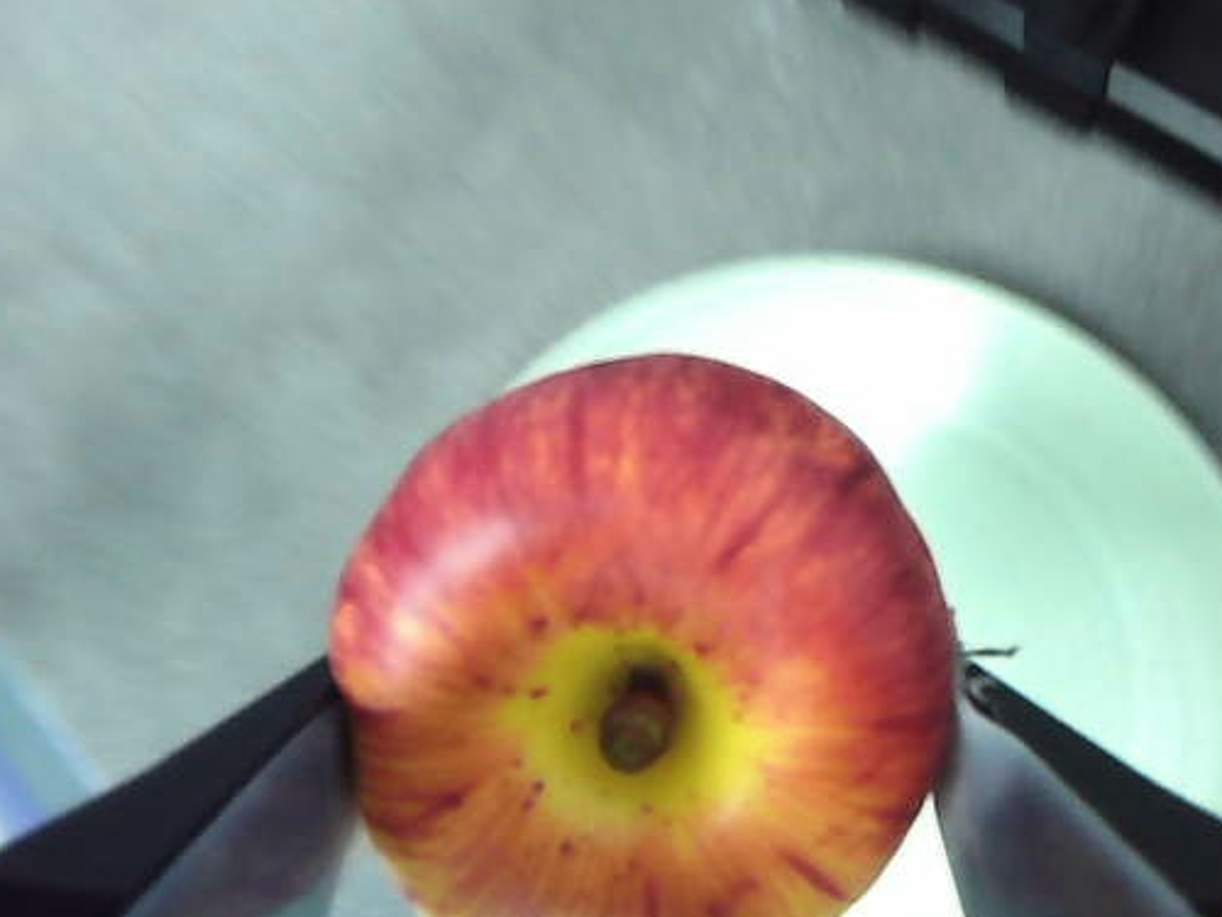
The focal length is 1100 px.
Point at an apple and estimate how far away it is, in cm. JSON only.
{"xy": [641, 634], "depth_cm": 10.8}
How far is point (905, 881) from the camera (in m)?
0.25
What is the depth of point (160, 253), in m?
0.35
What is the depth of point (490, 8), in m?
0.33
